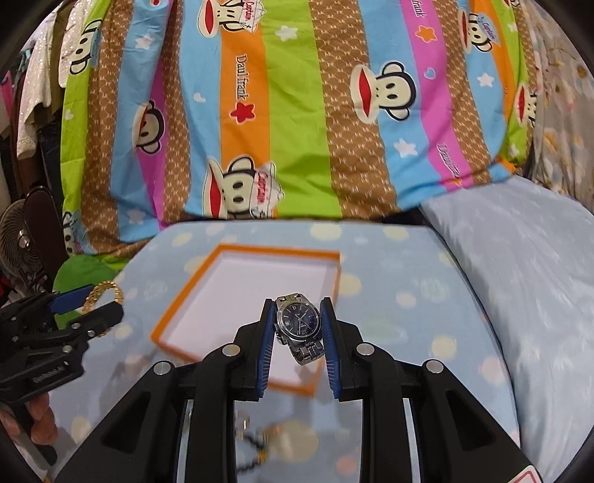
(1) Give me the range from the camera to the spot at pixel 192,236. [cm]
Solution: It's roughly 47.2 centimeters from the lens.
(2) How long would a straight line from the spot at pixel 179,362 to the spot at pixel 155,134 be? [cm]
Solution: 69.7 centimeters
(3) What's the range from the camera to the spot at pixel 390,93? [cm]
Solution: I'd say 48.5 centimeters.
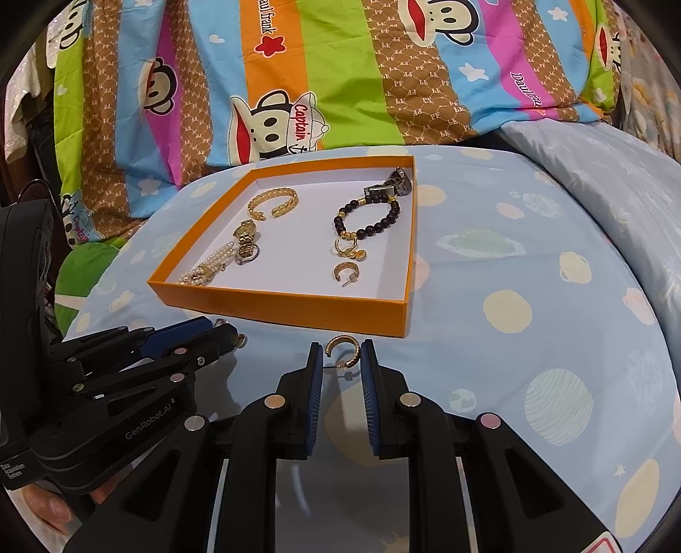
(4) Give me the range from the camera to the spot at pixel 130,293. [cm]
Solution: It's roughly 23.2 centimeters from the lens.
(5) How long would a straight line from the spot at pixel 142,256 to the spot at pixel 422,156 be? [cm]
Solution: 41.2 centimeters
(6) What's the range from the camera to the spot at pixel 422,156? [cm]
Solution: I'd say 32.3 centimeters.
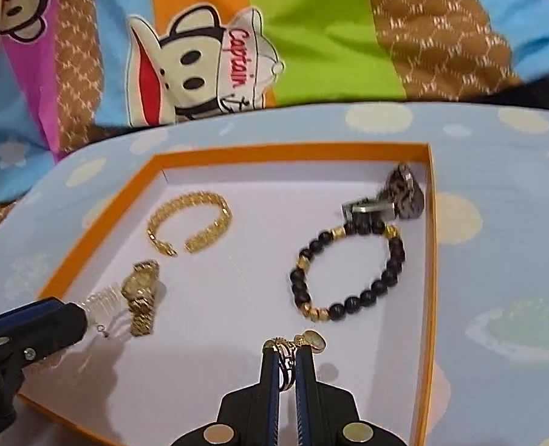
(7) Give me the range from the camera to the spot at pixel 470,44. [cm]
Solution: It's roughly 33.6 centimeters from the lens.
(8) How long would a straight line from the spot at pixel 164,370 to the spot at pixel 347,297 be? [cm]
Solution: 9.8 centimeters
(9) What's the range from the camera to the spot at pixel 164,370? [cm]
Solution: I'd say 17.0 centimeters.
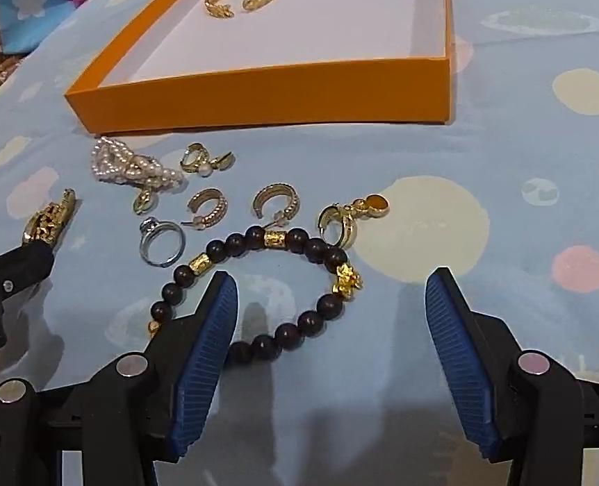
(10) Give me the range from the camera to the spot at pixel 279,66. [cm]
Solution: It's roughly 16.2 centimeters from the lens.
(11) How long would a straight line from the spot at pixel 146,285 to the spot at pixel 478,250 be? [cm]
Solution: 12.4 centimeters
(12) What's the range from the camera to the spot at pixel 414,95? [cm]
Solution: I'd say 15.8 centimeters.
